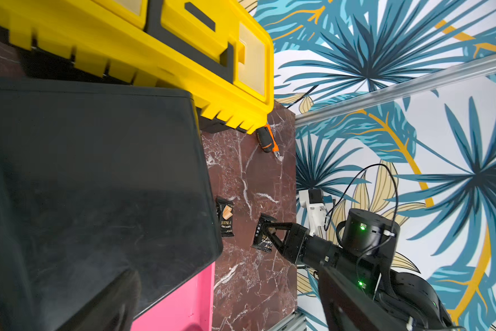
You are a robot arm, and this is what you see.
wrist view, fingers at the yellow toolbox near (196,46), up or down?
(1) up
(2) down
1
State whether the yellow toolbox appears left or right of the gripper.
(1) left
(2) right
1
What distance is the yellow toolbox from the camera at?
(1) 0.386m
(2) 0.250m
2
